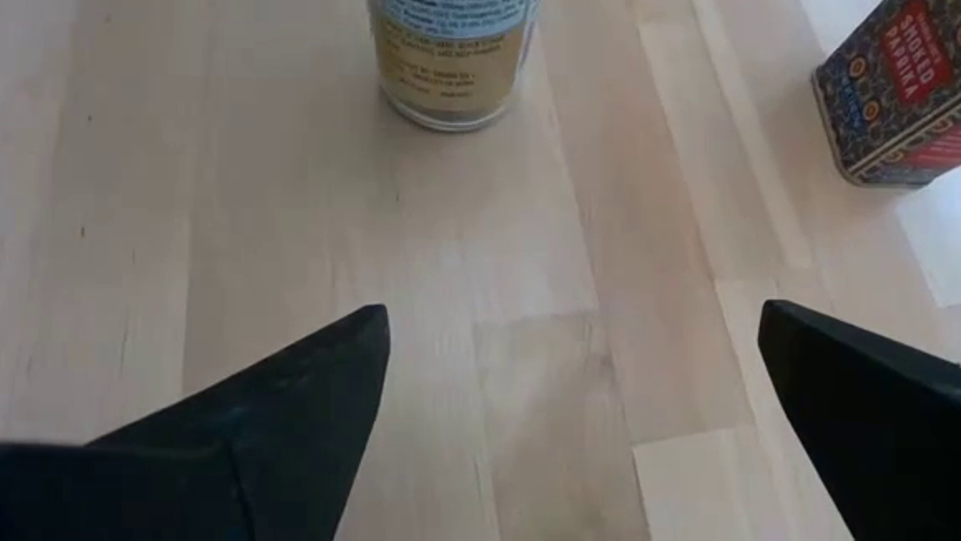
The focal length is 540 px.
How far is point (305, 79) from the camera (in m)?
0.217
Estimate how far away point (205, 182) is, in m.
0.195
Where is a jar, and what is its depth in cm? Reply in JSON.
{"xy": [451, 25], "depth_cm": 16.5}
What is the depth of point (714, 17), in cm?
26.2
